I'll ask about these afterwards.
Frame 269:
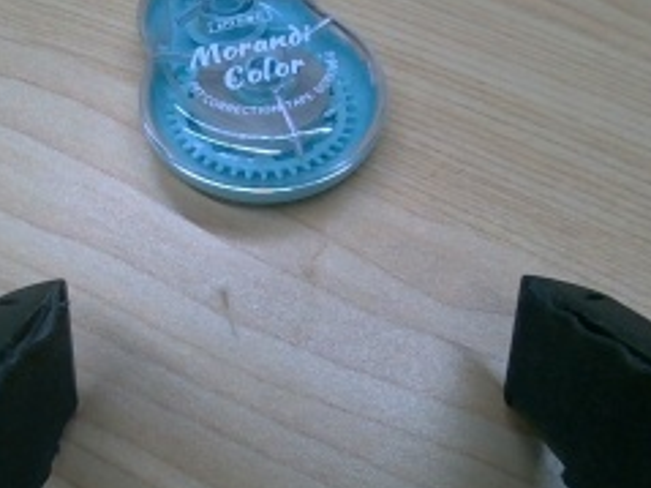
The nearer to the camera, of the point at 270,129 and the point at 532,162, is the point at 270,129.
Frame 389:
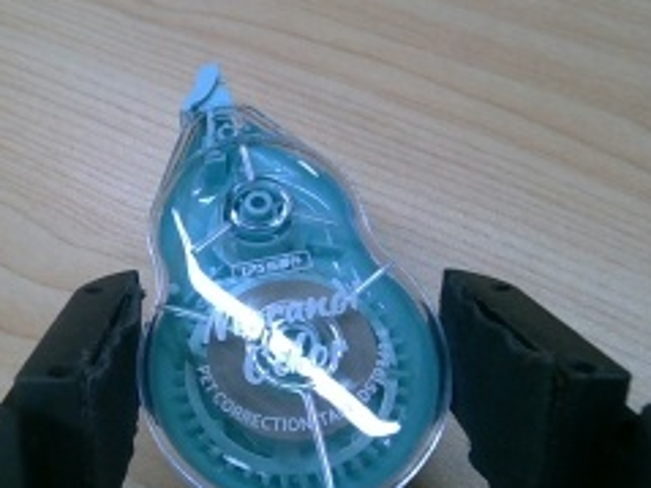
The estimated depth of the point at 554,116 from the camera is seventeen centimetres.
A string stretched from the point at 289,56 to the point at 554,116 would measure seven centimetres.
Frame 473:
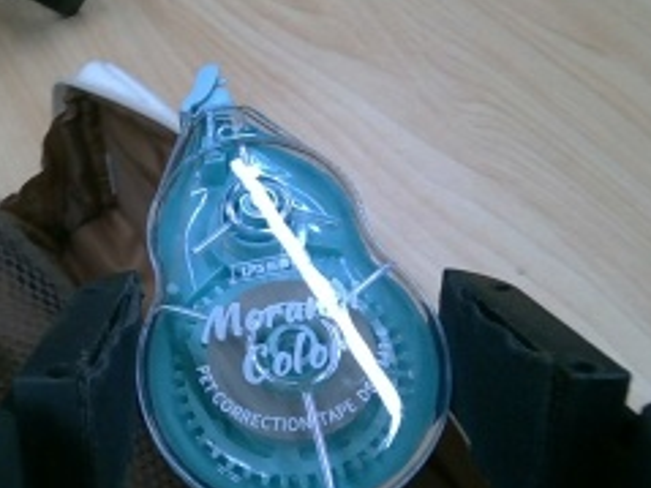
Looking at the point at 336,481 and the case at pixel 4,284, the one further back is the case at pixel 4,284.
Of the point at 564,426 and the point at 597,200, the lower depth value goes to the point at 564,426.
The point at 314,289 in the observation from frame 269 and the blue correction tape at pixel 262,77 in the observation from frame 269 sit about four centimetres from each other.
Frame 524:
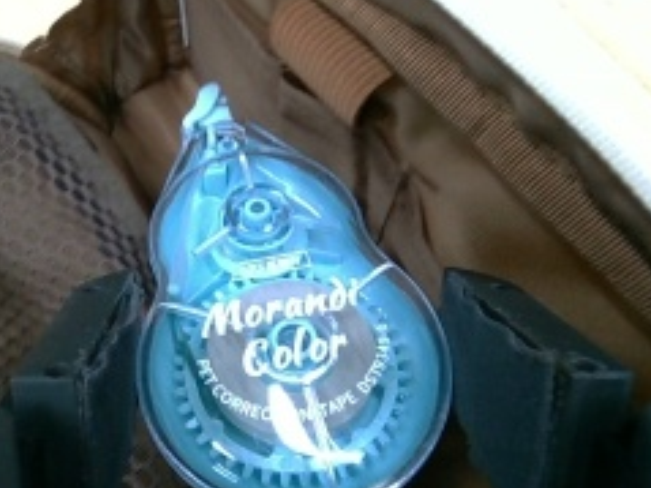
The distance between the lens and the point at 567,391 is seven centimetres.
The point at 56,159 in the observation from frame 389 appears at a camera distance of sixteen centimetres.
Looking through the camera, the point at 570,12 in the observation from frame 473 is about thirty-five centimetres away.
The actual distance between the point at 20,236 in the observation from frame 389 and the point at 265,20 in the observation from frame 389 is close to ten centimetres.
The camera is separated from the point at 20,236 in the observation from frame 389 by fifteen centimetres.
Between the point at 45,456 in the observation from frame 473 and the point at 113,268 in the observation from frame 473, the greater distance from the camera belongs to the point at 113,268 in the observation from frame 473.
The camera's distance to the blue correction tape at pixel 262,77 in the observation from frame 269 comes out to twelve centimetres.
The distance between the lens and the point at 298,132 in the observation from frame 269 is twelve centimetres.
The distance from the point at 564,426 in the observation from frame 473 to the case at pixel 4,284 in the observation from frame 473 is eighteen centimetres.
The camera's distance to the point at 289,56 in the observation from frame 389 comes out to eighteen centimetres.
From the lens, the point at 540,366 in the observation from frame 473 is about eight centimetres away.
